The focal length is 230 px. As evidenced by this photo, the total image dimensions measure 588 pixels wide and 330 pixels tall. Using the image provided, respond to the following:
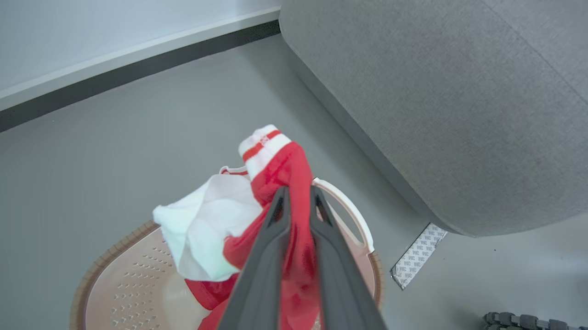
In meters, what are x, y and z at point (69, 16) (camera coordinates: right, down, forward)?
(-0.343, -0.241, 0.316)

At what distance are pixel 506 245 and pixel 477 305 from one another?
177mm

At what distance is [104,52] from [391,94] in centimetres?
50.1

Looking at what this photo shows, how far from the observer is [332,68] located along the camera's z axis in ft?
1.25

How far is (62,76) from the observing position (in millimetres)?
364

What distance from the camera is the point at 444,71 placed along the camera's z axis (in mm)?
255

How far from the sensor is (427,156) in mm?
324

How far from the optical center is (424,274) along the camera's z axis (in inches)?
17.29

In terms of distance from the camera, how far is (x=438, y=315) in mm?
412

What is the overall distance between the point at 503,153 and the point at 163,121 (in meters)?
0.54

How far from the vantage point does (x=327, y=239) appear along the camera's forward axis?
77 millimetres

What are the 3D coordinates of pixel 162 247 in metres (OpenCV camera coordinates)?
(-0.160, 0.090, 0.269)

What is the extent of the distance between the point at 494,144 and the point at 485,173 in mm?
41

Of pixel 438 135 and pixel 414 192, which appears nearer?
pixel 438 135

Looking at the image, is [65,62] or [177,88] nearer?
[65,62]

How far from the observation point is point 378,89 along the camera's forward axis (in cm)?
33.2

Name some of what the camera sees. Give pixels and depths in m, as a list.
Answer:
- basket [120,275]: 0.234 m
- grey seat [436,101]: 0.276 m
